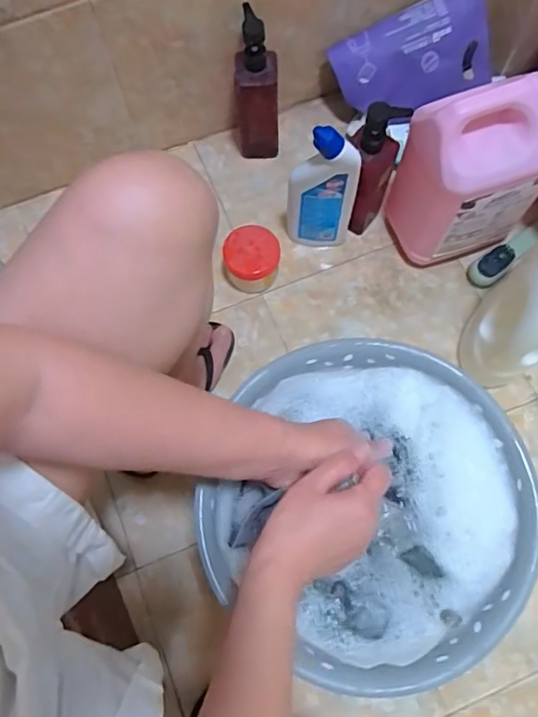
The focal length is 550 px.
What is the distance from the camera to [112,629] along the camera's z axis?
570 millimetres

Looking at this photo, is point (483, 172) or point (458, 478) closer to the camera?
point (458, 478)

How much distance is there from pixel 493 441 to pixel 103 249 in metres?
0.367

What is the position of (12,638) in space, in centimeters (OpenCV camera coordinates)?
(-16.0, 17.4, 34.2)

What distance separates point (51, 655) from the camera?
1.315 ft

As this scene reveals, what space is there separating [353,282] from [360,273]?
16 millimetres

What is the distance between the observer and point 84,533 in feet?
1.465

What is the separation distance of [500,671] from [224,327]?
1.691 feet

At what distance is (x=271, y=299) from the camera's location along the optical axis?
73.6cm

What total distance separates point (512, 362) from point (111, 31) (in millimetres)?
554

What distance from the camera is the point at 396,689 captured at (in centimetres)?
42.8

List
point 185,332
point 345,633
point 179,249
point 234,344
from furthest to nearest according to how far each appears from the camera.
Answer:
point 234,344 → point 345,633 → point 185,332 → point 179,249

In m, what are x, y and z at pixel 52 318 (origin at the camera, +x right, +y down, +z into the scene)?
(-0.132, -0.025, 0.333)

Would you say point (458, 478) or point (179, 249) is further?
point (458, 478)

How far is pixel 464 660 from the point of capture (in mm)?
434

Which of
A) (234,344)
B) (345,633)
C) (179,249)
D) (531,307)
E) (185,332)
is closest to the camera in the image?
(179,249)

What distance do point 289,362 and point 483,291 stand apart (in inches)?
13.97

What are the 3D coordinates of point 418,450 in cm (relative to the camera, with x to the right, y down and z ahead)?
(13.7, 8.4, 50.3)

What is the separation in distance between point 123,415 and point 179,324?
8.2 centimetres

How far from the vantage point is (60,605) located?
17.43 inches

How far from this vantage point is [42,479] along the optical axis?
0.385m

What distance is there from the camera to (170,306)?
0.371 metres

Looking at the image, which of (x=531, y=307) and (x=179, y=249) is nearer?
(x=179, y=249)
